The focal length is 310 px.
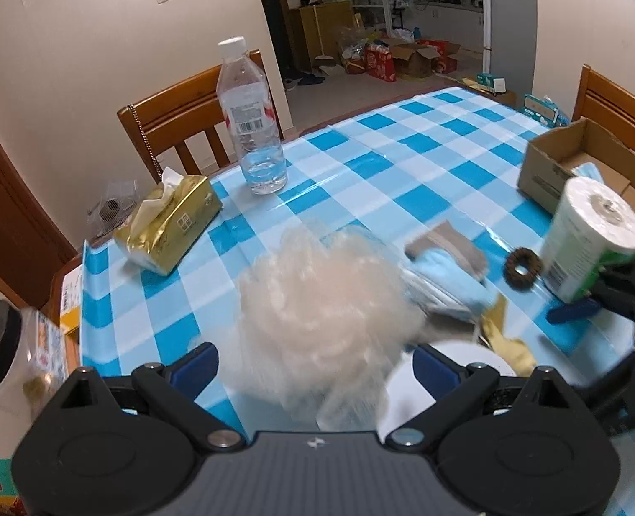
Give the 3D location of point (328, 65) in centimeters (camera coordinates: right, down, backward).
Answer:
(13.5, -232.5, -325.0)

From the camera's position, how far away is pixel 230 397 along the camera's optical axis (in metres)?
0.253

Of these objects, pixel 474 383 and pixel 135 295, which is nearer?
pixel 474 383

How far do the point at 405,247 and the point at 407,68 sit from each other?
3137 millimetres

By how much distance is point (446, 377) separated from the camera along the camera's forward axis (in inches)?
4.01

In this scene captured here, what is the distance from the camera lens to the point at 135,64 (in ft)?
4.140

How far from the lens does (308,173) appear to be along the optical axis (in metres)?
0.457

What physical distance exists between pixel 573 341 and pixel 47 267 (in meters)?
2.304

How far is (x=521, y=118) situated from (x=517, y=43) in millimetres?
1773

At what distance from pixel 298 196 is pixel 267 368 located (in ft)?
0.968

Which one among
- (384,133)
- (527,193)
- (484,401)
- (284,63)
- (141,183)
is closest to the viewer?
(484,401)

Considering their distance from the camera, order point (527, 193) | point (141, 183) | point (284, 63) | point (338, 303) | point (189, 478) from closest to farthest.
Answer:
point (189, 478) < point (338, 303) < point (527, 193) < point (141, 183) < point (284, 63)

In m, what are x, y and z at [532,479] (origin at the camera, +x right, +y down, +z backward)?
(0.041, 0.041, -0.036)

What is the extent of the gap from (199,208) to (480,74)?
206.5cm

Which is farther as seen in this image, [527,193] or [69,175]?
[69,175]

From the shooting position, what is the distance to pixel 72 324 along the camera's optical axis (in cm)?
30.2

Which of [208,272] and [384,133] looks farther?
[384,133]

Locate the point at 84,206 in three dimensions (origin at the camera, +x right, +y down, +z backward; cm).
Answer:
(-148.1, -34.8, -156.1)

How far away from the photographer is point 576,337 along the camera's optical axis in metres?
0.224

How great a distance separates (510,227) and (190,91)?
749 millimetres

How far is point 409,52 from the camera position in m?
2.509

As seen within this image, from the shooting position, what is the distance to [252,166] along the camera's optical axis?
0.400m

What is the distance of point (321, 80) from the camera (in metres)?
3.032
